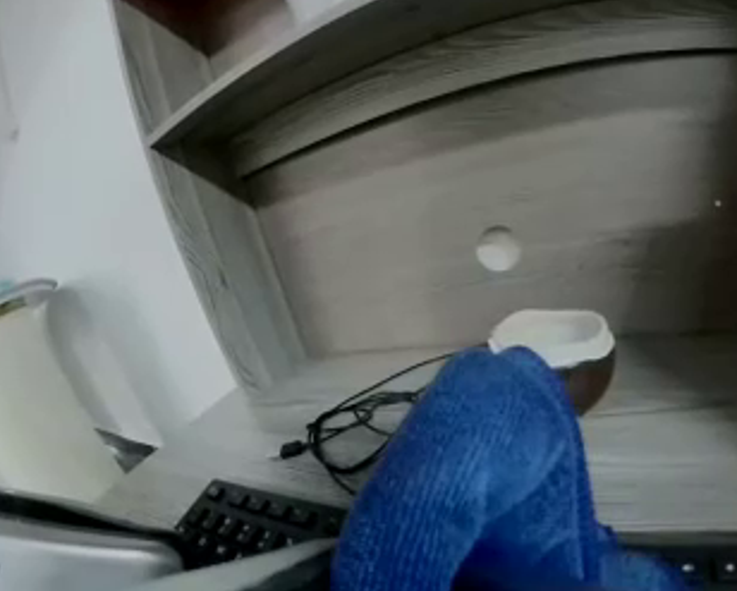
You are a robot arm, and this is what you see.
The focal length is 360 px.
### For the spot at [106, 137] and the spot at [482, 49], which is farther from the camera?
the spot at [106, 137]

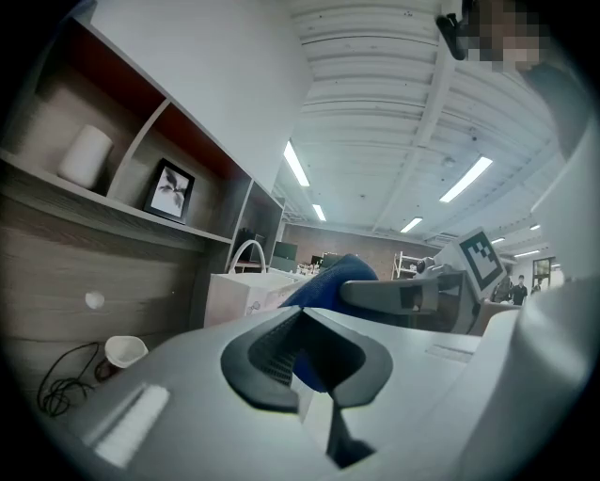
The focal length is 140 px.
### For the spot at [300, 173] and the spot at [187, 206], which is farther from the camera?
the spot at [300, 173]

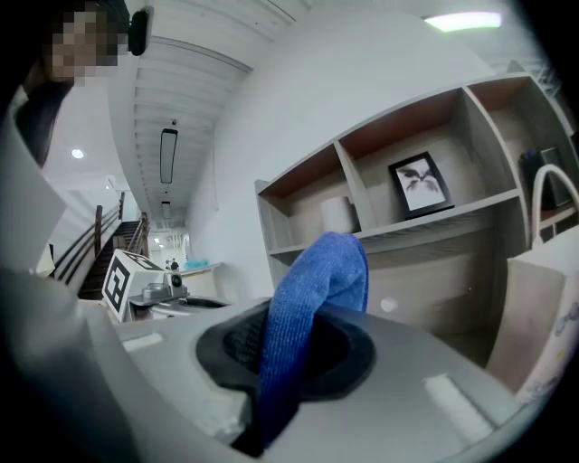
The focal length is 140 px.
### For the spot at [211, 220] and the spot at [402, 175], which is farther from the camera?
the spot at [211, 220]

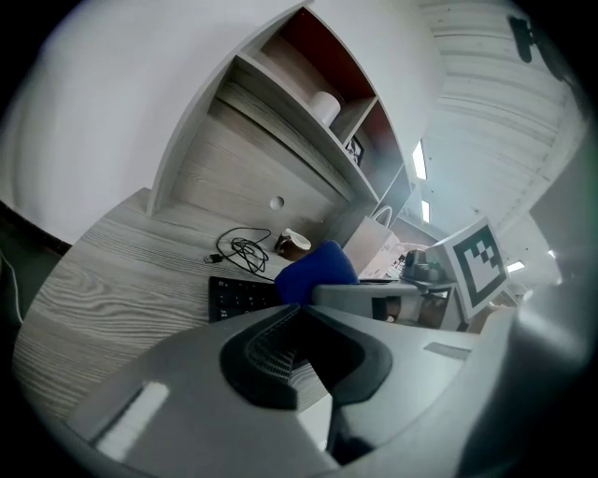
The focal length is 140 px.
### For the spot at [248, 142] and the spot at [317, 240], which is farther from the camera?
the spot at [317, 240]

